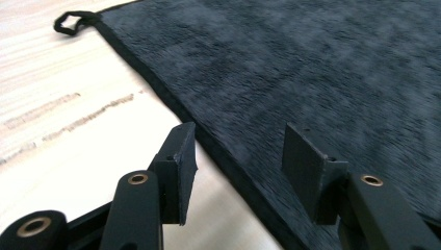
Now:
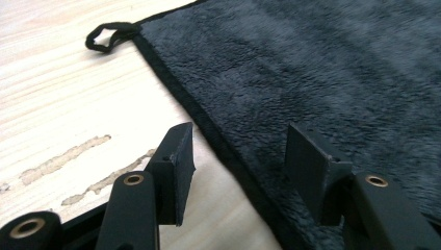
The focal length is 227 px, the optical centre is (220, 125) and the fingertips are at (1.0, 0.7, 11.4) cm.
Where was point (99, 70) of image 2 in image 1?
[66, 48]
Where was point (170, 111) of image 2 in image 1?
[127, 76]
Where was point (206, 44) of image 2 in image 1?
[155, 28]
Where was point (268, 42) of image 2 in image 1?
[205, 25]
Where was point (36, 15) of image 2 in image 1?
[4, 6]
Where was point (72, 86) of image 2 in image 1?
[44, 61]
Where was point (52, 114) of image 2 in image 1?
[28, 80]
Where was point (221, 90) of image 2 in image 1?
[166, 59]
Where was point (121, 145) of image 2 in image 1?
[90, 99]
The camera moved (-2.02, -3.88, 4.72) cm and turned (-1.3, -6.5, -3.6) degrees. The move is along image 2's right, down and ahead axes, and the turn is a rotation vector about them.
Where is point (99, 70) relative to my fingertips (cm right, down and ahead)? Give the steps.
In image 1: (66, 48)
Lens distortion: small
With the camera's turn undone = (66, 48) rotated by (1.3, 6.5, 3.6) degrees = (105, 39)
Parallax in y = 39 - 70 = -31 px
Pixels from centre = 39 - 125 = -86 px
Depth = (focal length * move down - pixels from centre * move ahead) / parallax = (227 * (-3.88) - (-86) * 4.72) / (-31) = (-880.76 - (-405.92)) / (-31) = -474.84 / (-31) = 15.3 cm
Right of the camera = (x - centre x) * depth / focal length = (99 - 220) * 15.3 / 227 = -8.2 cm
Down from the camera = (y - centre y) * depth / focal length = (70 - 125) * 15.3 / 227 = -3.7 cm
Offset = (right, down, depth) - fingertips = (-8.2, -3.7, 15.3) - (1.0, 0.7, 11.4) = (-9.2, -4.4, 3.9) cm
Between the fingers? no
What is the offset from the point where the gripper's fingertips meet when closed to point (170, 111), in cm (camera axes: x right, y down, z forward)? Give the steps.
In image 1: (127, 76)
Lens distortion: small
With the camera's turn undone = (127, 76) rotated by (1.3, 6.5, 3.6) degrees = (159, 68)
Parallax in y = 68 - 111 = -43 px
Pixels from centre = 68 - 125 = -57 px
Depth = (focal length * move down - pixels from centre * move ahead) / parallax = (227 * (-3.88) - (-57) * 4.72) / (-43) = (-880.76 - (-269.04)) / (-43) = -611.72 / (-43) = 14.2 cm
Right of the camera = (x - centre x) * depth / focal length = (170 - 220) * 14.2 / 227 = -3.1 cm
Down from the camera = (y - centre y) * depth / focal length = (111 - 125) * 14.2 / 227 = -0.9 cm
Offset = (right, down, depth) - fingertips = (-3.1, -0.9, 14.2) - (1.0, 0.7, 11.4) = (-4.1, -1.6, 2.8) cm
Between the fingers? no
